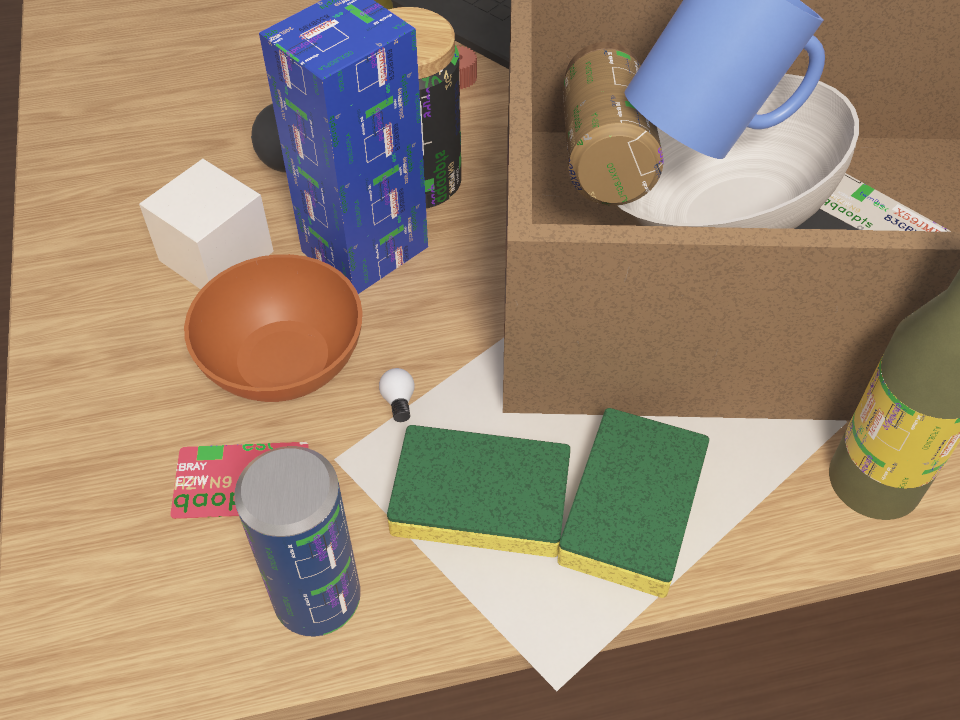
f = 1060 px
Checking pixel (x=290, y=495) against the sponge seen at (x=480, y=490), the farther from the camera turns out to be the sponge seen at (x=480, y=490).
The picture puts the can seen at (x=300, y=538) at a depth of 534 mm.
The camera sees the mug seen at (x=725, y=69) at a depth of 646 mm.
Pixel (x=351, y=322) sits 744 mm from the camera.
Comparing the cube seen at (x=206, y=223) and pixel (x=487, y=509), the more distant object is the cube seen at (x=206, y=223).
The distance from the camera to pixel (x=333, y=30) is 663 mm.
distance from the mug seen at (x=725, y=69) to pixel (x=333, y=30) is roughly 243 mm
